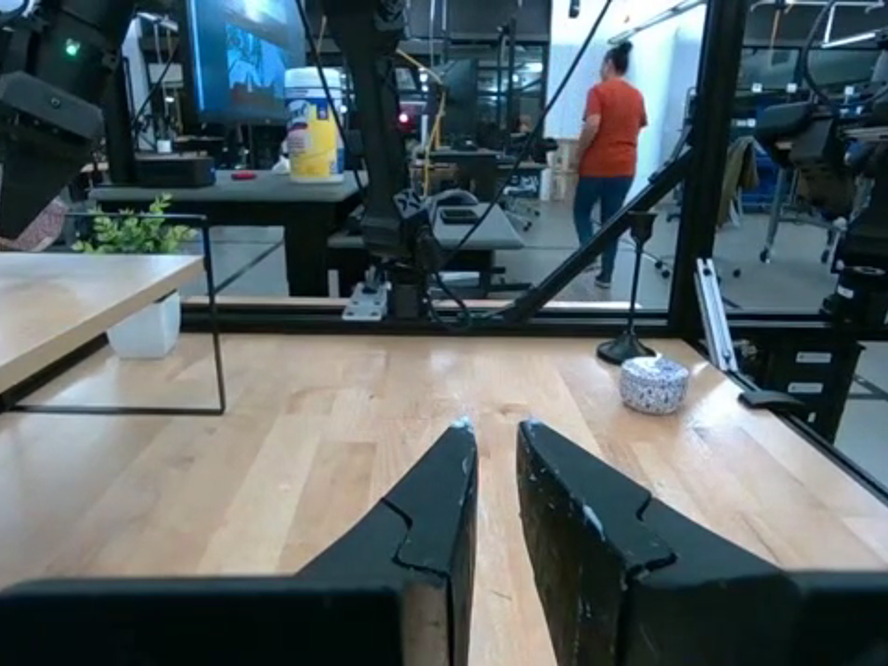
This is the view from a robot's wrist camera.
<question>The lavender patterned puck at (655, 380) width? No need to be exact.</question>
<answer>Approximately 0.06 m.</answer>
